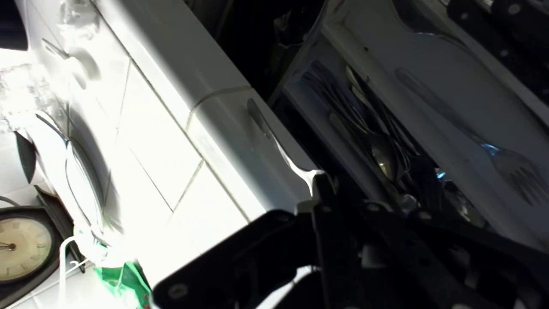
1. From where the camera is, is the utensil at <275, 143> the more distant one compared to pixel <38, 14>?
No
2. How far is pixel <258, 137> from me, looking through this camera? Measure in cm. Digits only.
23.5
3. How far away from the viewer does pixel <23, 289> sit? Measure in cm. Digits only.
58.1
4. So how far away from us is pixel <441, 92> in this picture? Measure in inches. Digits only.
11.3
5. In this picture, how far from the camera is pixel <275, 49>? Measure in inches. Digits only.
14.5
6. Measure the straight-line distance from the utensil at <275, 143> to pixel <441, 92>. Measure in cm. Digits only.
17.1
